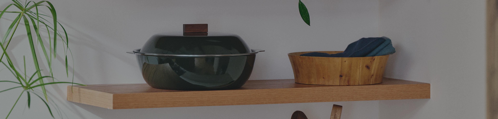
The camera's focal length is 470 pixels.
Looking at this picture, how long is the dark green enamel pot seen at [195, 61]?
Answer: Around 30 centimeters, longest side.
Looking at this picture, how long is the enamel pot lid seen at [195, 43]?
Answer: Around 32 centimeters, longest side.
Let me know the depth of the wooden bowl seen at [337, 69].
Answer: That's 123 centimeters.
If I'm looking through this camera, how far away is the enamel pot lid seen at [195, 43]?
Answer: Approximately 110 centimeters.
